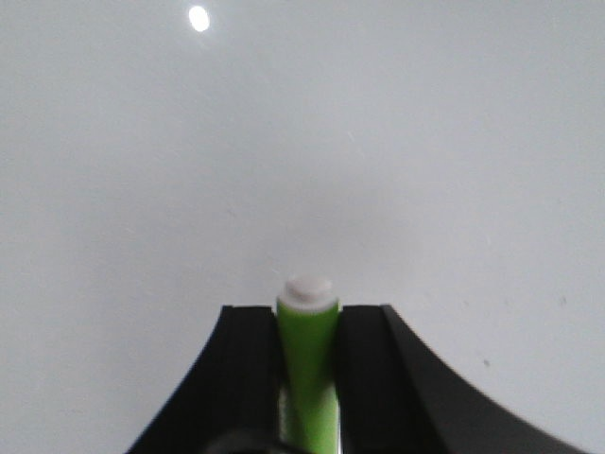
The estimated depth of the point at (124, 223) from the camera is 24.5 centimetres.
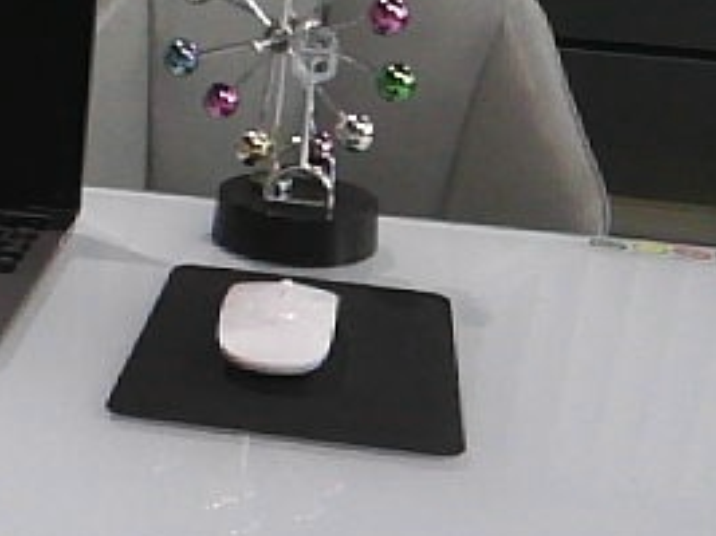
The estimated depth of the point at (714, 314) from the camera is 79.9 centimetres.
